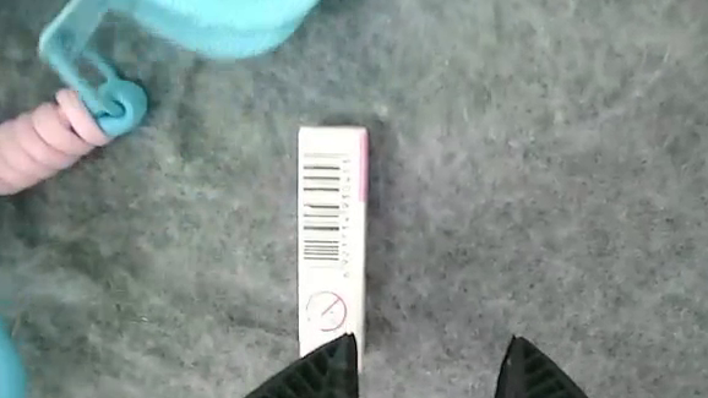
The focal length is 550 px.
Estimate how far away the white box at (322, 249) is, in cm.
14.0
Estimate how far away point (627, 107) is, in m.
0.146
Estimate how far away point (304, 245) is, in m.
0.138
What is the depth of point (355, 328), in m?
0.141
